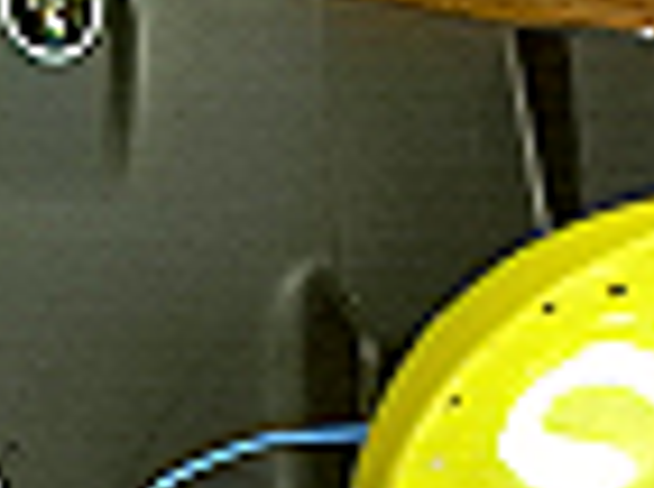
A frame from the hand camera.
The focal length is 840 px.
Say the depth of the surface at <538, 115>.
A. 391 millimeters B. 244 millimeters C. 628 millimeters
C
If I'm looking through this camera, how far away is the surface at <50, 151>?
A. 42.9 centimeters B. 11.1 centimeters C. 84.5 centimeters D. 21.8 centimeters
A
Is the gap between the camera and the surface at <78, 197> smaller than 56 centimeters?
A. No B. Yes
B
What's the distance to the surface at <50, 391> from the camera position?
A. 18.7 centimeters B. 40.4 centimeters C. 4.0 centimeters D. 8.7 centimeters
B
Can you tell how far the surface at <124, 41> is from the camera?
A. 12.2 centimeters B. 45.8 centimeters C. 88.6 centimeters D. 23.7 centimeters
B
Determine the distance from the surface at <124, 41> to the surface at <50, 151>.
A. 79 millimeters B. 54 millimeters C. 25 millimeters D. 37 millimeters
A
